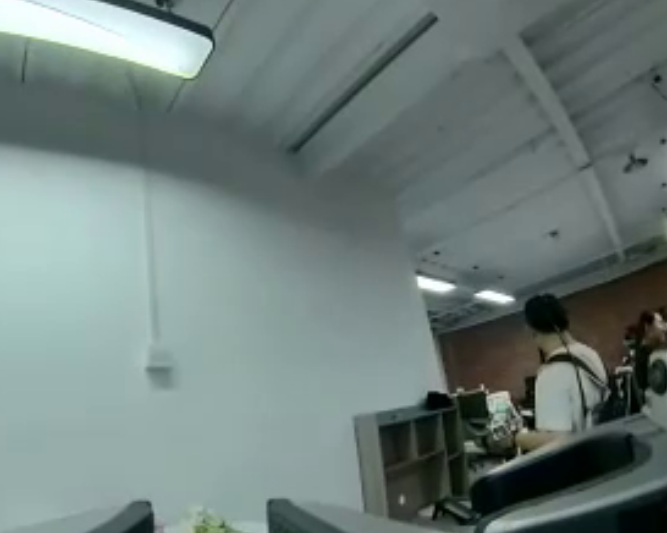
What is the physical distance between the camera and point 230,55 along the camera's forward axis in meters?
1.557

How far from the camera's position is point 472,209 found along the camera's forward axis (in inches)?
134.44

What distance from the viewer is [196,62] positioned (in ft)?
3.444

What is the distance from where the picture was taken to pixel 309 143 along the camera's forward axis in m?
2.116

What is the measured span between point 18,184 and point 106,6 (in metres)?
0.667

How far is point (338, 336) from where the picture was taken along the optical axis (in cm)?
180.0

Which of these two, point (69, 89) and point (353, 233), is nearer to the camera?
point (69, 89)

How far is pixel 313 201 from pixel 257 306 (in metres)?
0.802

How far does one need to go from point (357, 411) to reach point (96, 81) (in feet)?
6.330

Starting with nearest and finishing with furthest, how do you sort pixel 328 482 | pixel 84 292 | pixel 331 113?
pixel 84 292 → pixel 328 482 → pixel 331 113

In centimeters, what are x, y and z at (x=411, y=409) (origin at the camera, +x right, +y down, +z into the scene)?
(45.0, 75.5, 197.6)

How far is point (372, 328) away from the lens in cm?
201.0

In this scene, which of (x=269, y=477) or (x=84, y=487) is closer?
(x=84, y=487)

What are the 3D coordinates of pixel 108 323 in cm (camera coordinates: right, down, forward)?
(-71.5, 17.5, 102.4)

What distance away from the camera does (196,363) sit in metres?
1.206

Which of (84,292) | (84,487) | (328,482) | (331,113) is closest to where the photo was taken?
(84,487)

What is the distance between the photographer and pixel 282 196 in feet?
6.248

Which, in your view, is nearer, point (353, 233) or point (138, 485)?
point (138, 485)

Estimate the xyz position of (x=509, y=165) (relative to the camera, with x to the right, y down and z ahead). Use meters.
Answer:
(1.350, -0.772, 2.885)

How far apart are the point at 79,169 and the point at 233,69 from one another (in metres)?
0.875

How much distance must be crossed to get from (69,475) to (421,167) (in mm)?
2729

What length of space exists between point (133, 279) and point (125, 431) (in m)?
0.530

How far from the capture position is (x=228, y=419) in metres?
1.210
